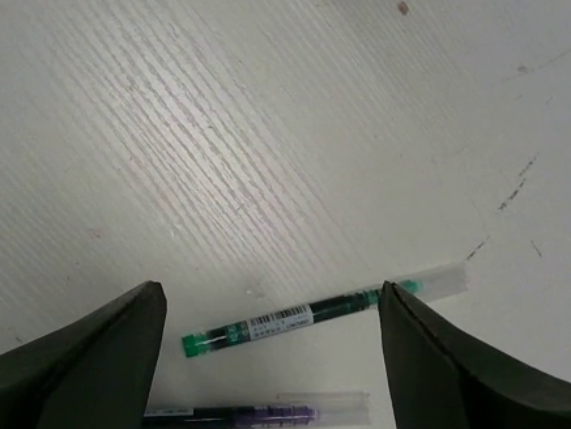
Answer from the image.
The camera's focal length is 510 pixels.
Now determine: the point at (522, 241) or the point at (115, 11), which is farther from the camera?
point at (522, 241)
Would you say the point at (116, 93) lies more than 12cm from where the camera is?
Yes.
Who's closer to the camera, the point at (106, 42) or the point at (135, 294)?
point at (135, 294)
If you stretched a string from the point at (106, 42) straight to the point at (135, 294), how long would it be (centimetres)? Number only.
13.4
